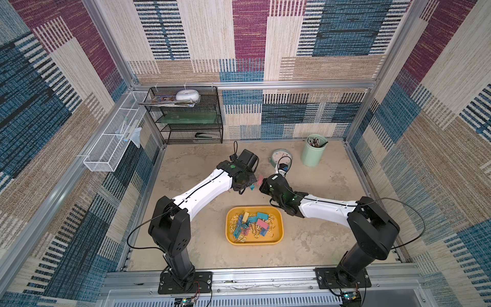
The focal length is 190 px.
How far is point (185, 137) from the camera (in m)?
1.22
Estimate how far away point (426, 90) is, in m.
0.71
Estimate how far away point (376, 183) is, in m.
1.01
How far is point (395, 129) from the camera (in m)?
0.86
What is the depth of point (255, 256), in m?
0.82
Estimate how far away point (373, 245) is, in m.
0.46
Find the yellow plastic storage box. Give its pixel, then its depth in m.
(245, 226), 0.837 m
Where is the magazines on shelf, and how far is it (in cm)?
(159, 100), 92.8 cm
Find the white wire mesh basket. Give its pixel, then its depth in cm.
(105, 155), 71.2 cm
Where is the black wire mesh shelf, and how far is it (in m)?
(185, 114), 1.091 m
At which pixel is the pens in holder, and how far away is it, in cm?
(315, 142), 97.7 cm
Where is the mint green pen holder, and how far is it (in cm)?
(312, 156), 105.3 cm
